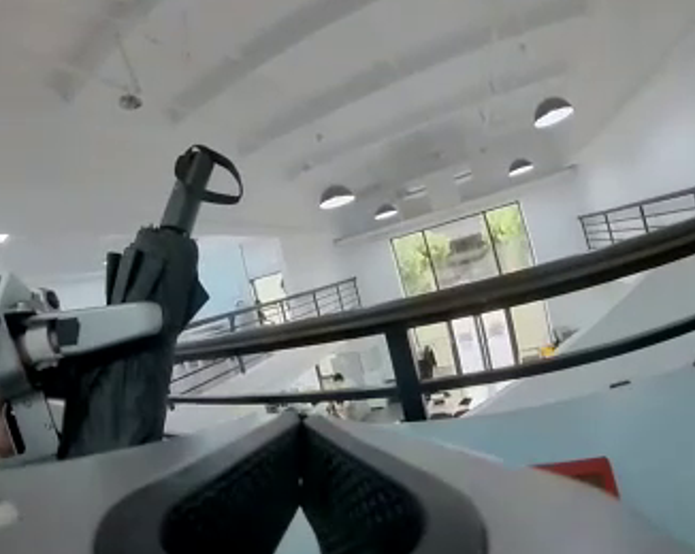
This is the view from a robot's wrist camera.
Distance of the umbrella at pixel column 154, row 278 from the lens?
I'd estimate 0.23 meters.

How far does the camera sit from the spot at pixel column 572, row 352?
Estimated at 0.71 meters.

Report the depth difference of the spot at pixel column 263, row 109 with respect to the spot at pixel column 453, row 433.
It's 3.34 meters deeper.

Depth estimate for the spot at pixel column 256, row 256, please.
I'd say 5.93 meters.

Find which of the spot at pixel column 256, row 26 and the spot at pixel column 527, row 103 lies farther from the camera.
The spot at pixel column 527, row 103.

